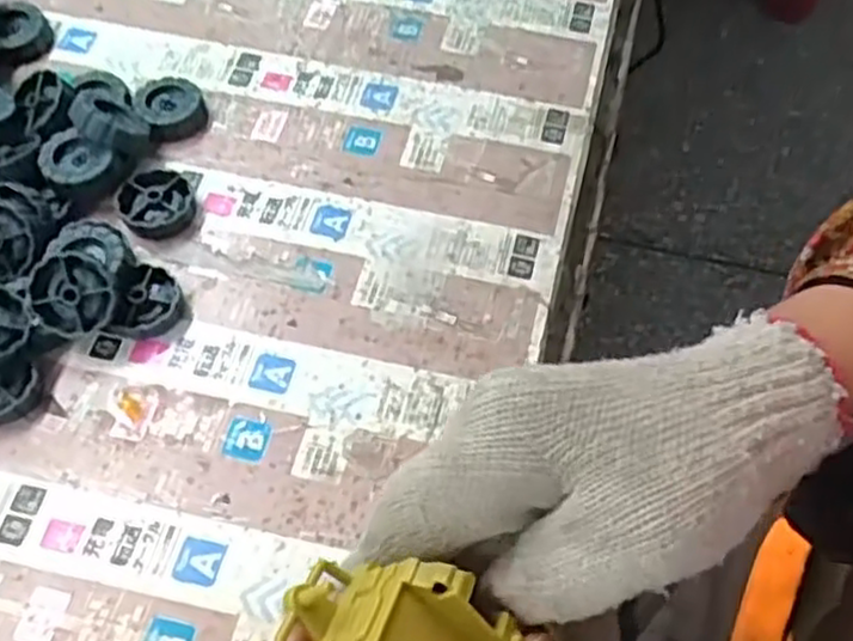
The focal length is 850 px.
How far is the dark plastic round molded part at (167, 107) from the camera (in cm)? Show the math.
Edges: (135, 108), (208, 108)
Actual size ≈ 4.2 cm
Apparent size = 208 - 135 = 73 px
Depth = focal length × actual size / apparent size = 850 × 4.2 / 73 = 48.9 cm
